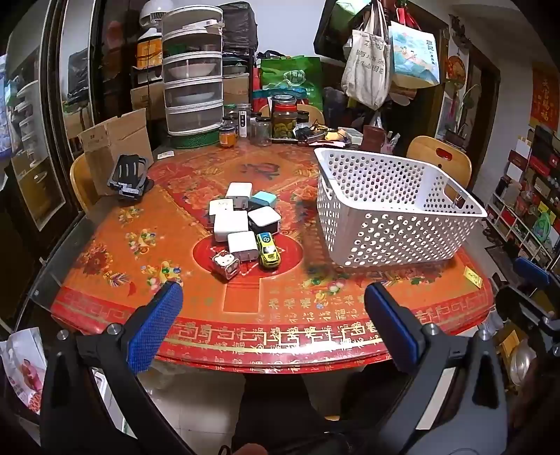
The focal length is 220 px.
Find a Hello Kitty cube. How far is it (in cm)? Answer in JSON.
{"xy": [225, 264], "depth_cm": 28.6}
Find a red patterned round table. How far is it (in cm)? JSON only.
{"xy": [280, 325], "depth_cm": 24.8}
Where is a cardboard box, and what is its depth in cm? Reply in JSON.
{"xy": [116, 139], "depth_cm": 41.9}
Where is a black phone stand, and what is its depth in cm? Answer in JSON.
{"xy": [129, 176], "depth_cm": 45.0}
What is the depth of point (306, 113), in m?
0.894
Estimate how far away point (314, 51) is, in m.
1.229
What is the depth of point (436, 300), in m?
0.260
